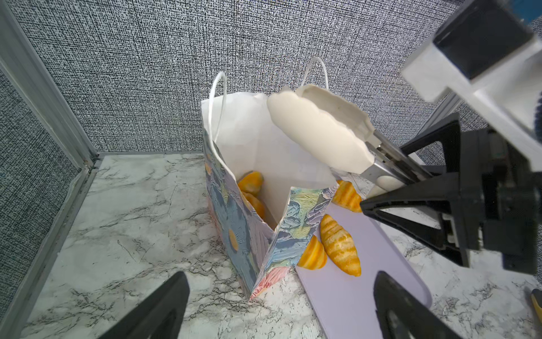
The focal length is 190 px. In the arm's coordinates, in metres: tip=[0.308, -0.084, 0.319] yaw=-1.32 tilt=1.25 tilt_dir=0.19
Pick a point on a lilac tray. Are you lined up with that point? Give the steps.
Lilac tray: at (339, 293)
Spot straight below the gripper: below the image
Offset right in the image ≈ 0.191 m
Offset up in the image ≈ 0.079 m
Image right, in the arm's axes = (cos(yaw), sin(yaw)) = (cos(-1.32), sin(-1.32)) = (0.248, -0.969)
Image up, in the arm's axes = (-sin(yaw), cos(yaw)) = (0.969, 0.248)
Move = offset right × image right + offset up × image up = 0.191 × (0.248, -0.969) + 0.079 × (0.969, 0.248) = (0.124, -0.165) m
Goal = tip + move = (0.308, -0.084) + (0.124, -0.165) = (0.432, -0.249) m
Length of the move = √(0.124² + (-0.165)²) = 0.206 m
Lined up (within 0.02 m)? 0.206 ≥ 0.02, so no
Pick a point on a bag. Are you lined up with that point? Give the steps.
Bag: at (245, 145)
Spot straight below the gripper: below the image
Offset right in the image ≈ -0.036 m
Offset up in the image ≈ 0.277 m
Image right, in the arm's axes = (cos(yaw), sin(yaw)) = (cos(-1.32), sin(-1.32)) = (0.248, -0.969)
Image up, in the arm's axes = (-sin(yaw), cos(yaw)) = (0.969, 0.248)
Move = offset right × image right + offset up × image up = -0.036 × (0.248, -0.969) + 0.277 × (0.969, 0.248) = (0.259, 0.104) m
Goal = tip + move = (0.308, -0.084) + (0.259, 0.104) = (0.567, 0.020) m
Length of the move = √(0.259² + 0.104²) = 0.279 m
Lined up (within 0.02 m)? 0.279 ≥ 0.02, so no
